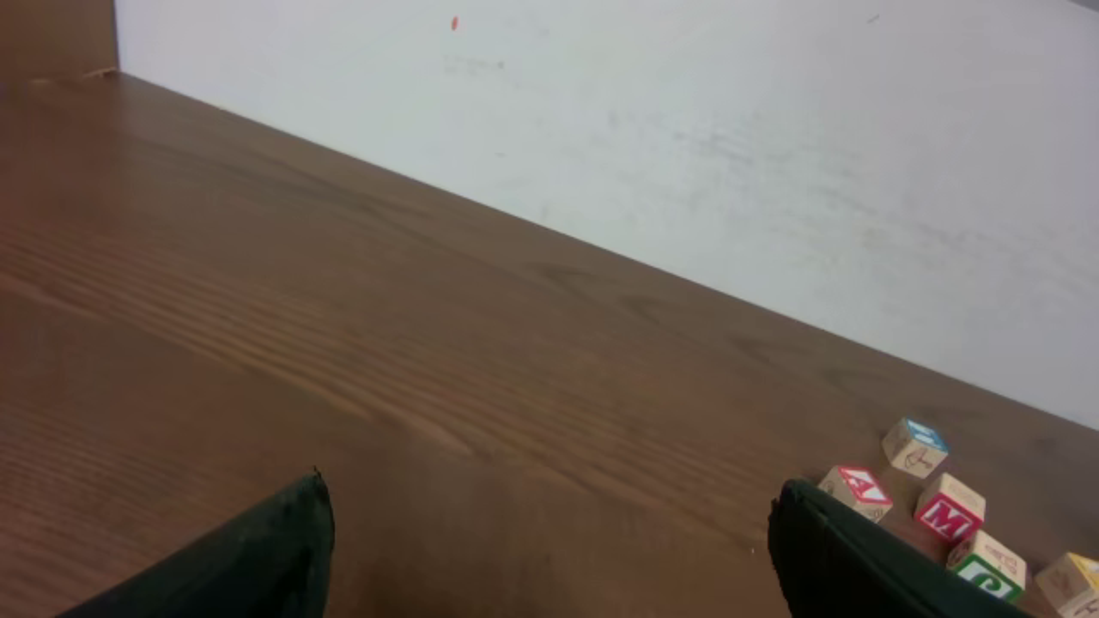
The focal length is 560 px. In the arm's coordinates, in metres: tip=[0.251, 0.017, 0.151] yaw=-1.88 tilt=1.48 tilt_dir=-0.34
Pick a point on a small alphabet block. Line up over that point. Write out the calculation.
Small alphabet block: at (849, 483)
Where the gripper would land: below the image
Offset right in the image: about 0.245 m
Offset up in the image: about 0.183 m
Image right, in the arm's axes = (cos(yaw), sin(yaw)) = (cos(-1.88), sin(-1.88)) = (-0.304, -0.953)
Image up, in the arm's axes = (-sin(yaw), cos(yaw)) = (0.953, -0.304)
Move = offset right * image right + offset up * image up = 0.245 * (-0.304, -0.953) + 0.183 * (0.953, -0.304) = (0.100, -0.289) m
Target = tip + move = (0.251, 0.017) + (0.100, -0.289) = (0.351, -0.272) m
Distance to move = sqrt(0.100^2 + (-0.289)^2) = 0.306 m
Lined up to begin with (within 0.02 m)? 0.306 >= 0.02, so no
